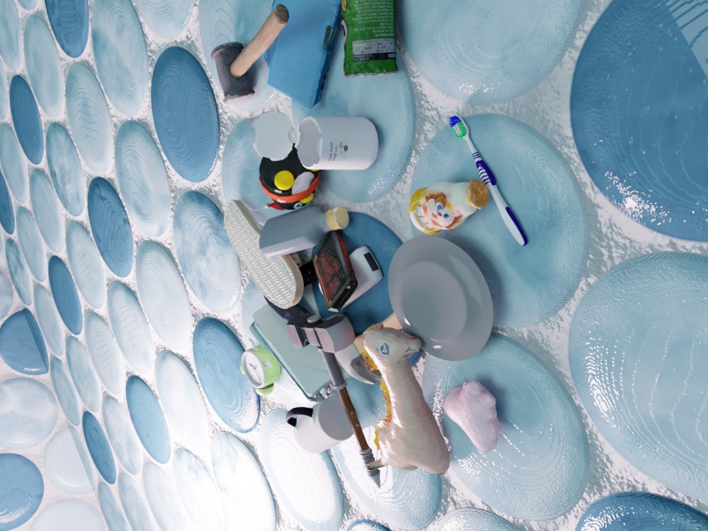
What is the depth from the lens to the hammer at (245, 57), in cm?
103.4
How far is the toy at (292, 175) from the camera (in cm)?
108.6
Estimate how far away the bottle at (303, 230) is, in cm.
109.3
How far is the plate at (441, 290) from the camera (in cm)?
91.4
